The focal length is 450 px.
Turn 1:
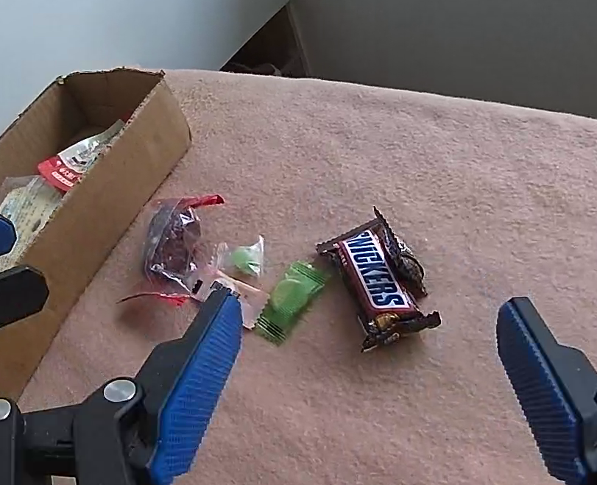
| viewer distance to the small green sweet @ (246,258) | 25.9 centimeters. |
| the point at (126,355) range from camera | 25.0 centimeters. |
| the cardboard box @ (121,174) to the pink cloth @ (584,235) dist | 29.0 centimeters. |
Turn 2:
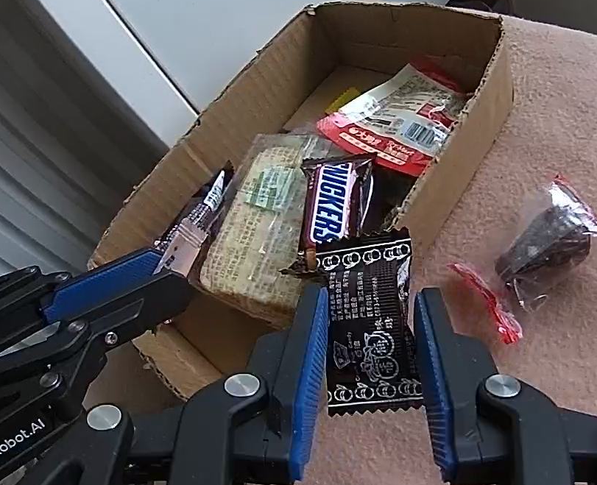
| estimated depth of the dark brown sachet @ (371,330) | 11.8 centimeters. |
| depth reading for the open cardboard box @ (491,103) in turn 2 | 22.0 centimeters. |
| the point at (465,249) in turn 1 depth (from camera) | 23.3 centimeters. |
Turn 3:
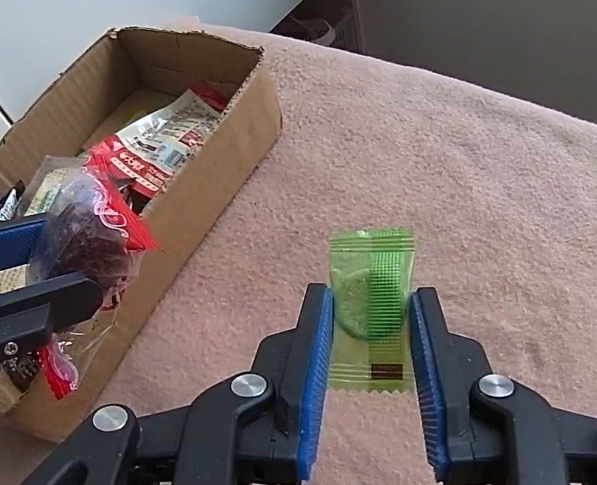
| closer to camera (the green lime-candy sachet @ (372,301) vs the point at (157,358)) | The green lime-candy sachet @ (372,301). |
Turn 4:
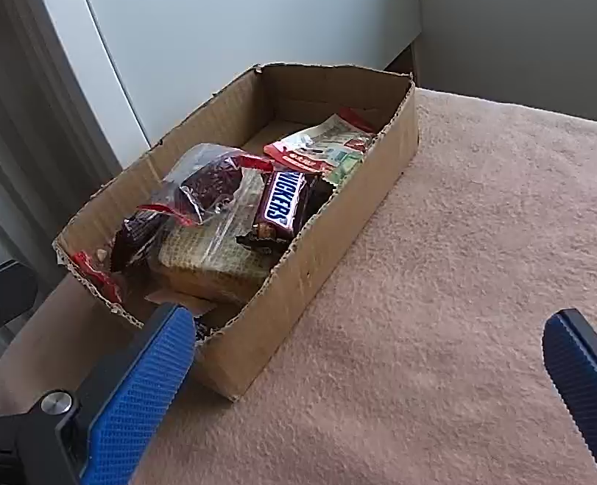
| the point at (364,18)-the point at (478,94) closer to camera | The point at (364,18). |
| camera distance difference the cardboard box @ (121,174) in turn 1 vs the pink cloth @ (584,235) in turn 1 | 7.7 centimeters. |
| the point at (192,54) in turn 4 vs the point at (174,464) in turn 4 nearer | The point at (174,464) in turn 4. |
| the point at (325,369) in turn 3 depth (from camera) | 10.1 centimeters. |
